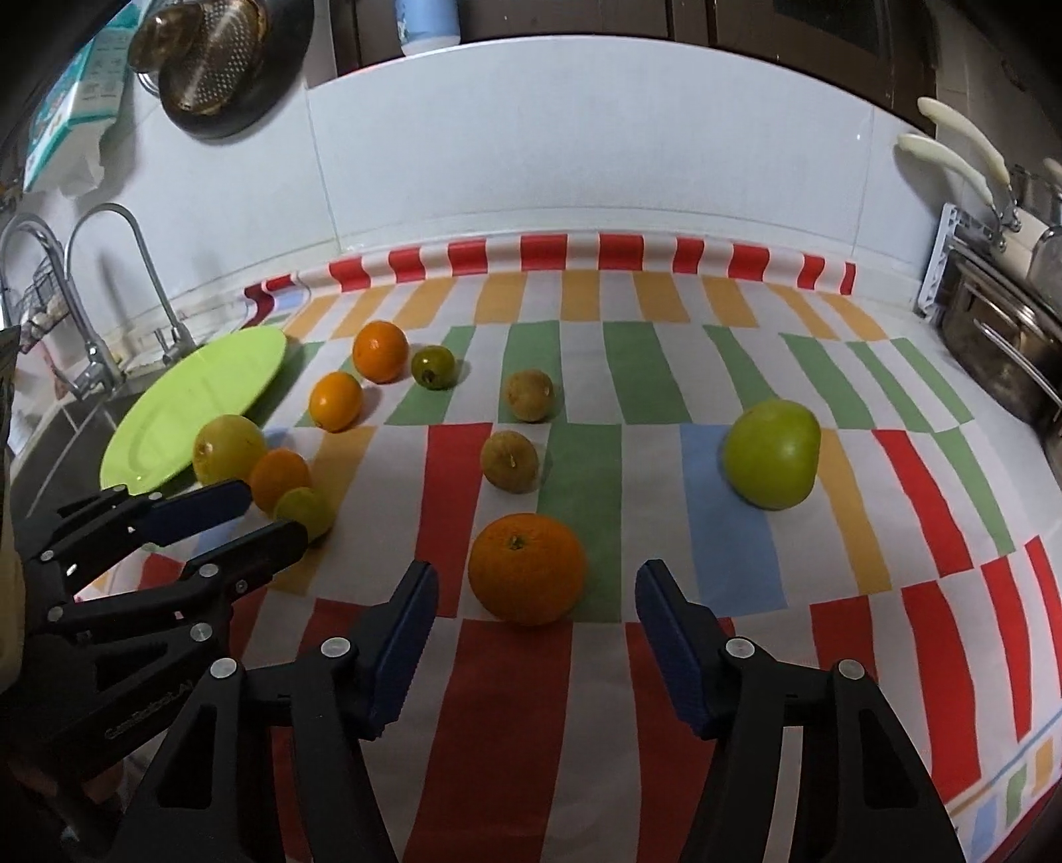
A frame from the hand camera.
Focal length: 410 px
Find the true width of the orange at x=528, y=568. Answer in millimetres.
41
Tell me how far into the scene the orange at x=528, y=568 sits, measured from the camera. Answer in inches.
5.1
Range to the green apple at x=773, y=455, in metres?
0.148
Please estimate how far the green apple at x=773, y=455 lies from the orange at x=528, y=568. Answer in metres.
0.108
